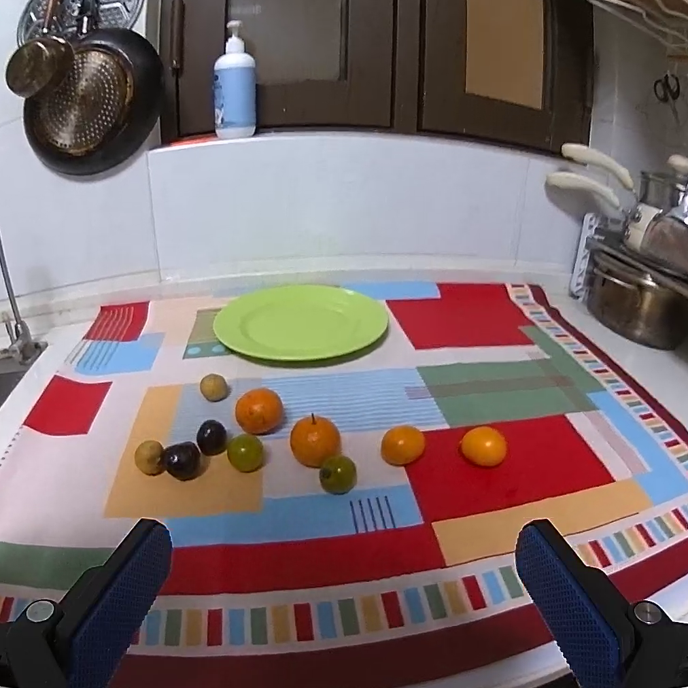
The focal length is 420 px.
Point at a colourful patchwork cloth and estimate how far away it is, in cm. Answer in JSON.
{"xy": [474, 542], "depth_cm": 26.7}
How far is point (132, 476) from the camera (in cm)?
31.0
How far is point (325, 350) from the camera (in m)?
0.466
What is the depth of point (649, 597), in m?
0.211
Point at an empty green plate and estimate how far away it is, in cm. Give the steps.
Position in the image: (301, 332)
Edges: (213, 324), (389, 324)
Apparent span = 389 - 213 = 176 px
True span ≈ 21.9 cm
Distance = focal length * true span / apparent span = 420 * 21.9 / 176 = 52.3 cm
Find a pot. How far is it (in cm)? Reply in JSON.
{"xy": [638, 311], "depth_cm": 52.5}
